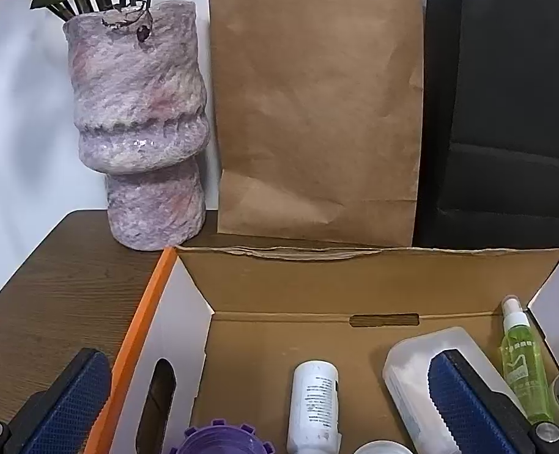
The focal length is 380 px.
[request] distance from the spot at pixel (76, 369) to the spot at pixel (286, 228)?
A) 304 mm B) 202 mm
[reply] A
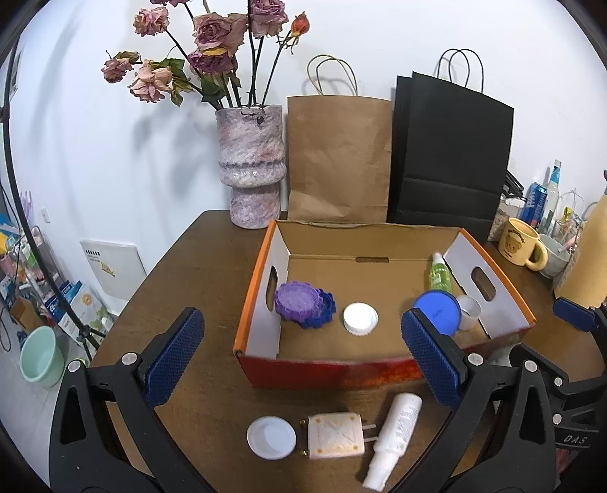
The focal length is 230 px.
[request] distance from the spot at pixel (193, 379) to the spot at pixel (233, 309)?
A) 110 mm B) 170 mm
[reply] A
